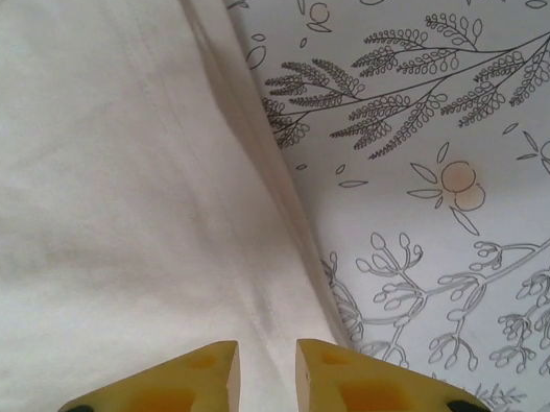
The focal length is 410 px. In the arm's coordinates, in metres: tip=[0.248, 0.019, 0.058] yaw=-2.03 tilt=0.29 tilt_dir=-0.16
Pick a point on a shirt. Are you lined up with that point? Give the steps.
Shirt: at (84, 215)
Going straight down, the gripper lands at: (276, 298)
Offset right in the image: about -0.065 m
Offset up in the image: about 0.026 m
Image right, in the arm's axes = (cos(yaw), sin(yaw)) = (cos(-2.03), sin(-2.03)) = (-0.443, -0.896)
Image up, in the arm's axes = (-sin(yaw), cos(yaw)) = (0.896, -0.443)
Move = offset right * image right + offset up * image up = -0.065 * (-0.443, -0.896) + 0.026 * (0.896, -0.443) = (0.052, 0.047) m
Goal = tip + move = (0.248, 0.019) + (0.052, 0.047) = (0.300, 0.066) m
Length of the move = sqrt(0.052^2 + 0.047^2) = 0.070 m
Lined up (within 0.02 m)? 0.070 >= 0.02, so no
